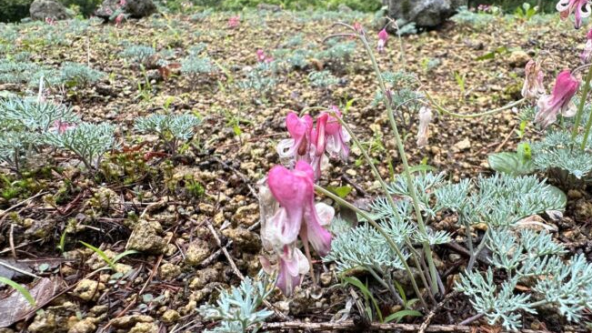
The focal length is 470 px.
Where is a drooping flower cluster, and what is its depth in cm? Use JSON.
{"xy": [298, 196], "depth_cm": 14.5}
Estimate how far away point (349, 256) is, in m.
0.186
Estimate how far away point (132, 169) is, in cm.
28.8
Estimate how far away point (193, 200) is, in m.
0.275
